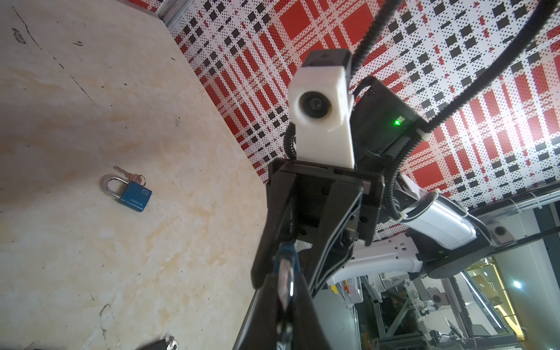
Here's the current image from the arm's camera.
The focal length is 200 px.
How wide should I open the fingers to get around the blue padlock? Round it.
Answer: 3 cm.
Looking at this photo, what's the depth of the blue padlock? Round it.
Answer: 30 cm.
Estimate the distance between the camera and the key @ (135, 178). Round it.
Answer: 33 cm.
